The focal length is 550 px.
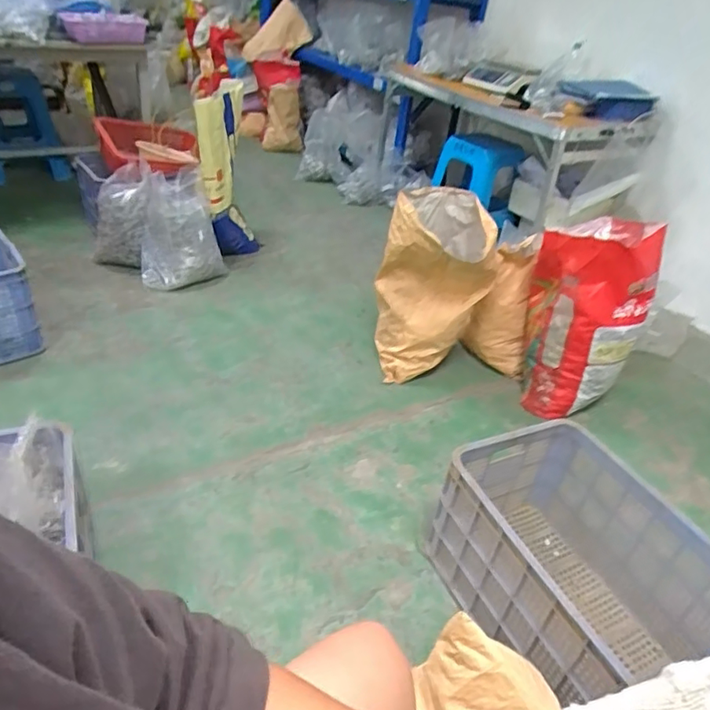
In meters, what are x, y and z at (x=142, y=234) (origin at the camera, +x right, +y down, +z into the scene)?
(-0.775, -0.440, 2.006)

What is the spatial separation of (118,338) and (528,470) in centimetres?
133.4

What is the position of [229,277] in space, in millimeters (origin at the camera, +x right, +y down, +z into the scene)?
(-490, -302, 2148)

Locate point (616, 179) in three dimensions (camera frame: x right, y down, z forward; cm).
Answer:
(102.2, -68.7, 215.0)

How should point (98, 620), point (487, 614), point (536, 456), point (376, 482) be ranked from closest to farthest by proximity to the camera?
point (98, 620)
point (487, 614)
point (536, 456)
point (376, 482)

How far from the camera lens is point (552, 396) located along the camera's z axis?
63.56 inches

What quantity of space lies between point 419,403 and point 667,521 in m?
0.73

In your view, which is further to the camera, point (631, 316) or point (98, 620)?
point (631, 316)

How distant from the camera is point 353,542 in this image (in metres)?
1.24

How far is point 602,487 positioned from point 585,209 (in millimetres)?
1370

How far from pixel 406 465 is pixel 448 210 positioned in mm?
752

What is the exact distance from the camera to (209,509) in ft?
4.18

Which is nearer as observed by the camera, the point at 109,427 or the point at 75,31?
the point at 109,427

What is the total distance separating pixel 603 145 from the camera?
2.06 metres

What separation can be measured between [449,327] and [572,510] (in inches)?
24.47

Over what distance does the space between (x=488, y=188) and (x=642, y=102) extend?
2.190ft

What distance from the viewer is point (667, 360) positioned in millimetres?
1989

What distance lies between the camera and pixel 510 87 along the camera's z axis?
2.26 metres

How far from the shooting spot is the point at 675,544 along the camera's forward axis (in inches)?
40.69

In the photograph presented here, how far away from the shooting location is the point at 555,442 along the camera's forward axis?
1.22m

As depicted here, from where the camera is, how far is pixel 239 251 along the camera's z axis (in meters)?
2.29

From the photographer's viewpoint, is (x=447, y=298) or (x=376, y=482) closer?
(x=376, y=482)

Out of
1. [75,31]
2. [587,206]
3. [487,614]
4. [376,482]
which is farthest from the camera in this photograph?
[587,206]
